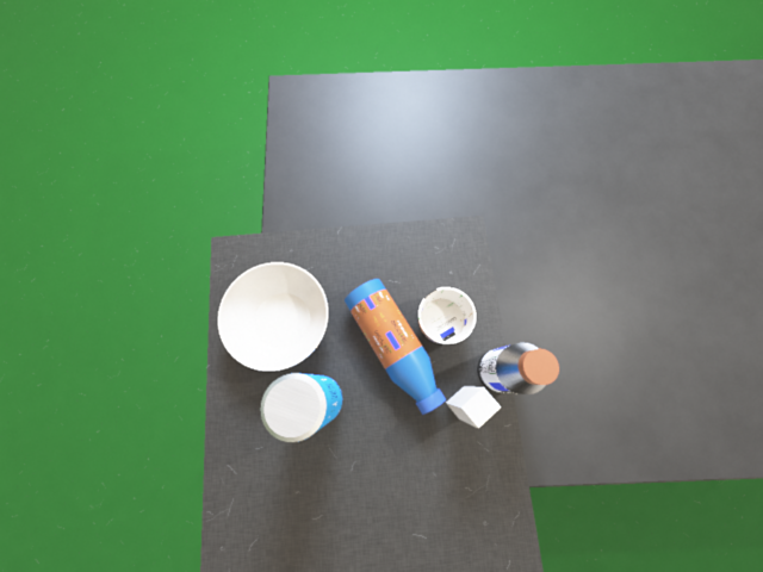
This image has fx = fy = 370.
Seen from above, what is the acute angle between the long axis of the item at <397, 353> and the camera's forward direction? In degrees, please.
31 degrees
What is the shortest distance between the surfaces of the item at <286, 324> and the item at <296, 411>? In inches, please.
0.7 inches
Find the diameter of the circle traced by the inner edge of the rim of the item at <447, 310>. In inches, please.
2.4 inches
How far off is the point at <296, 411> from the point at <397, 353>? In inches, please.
5.2 inches
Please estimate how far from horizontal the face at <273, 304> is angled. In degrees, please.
0 degrees
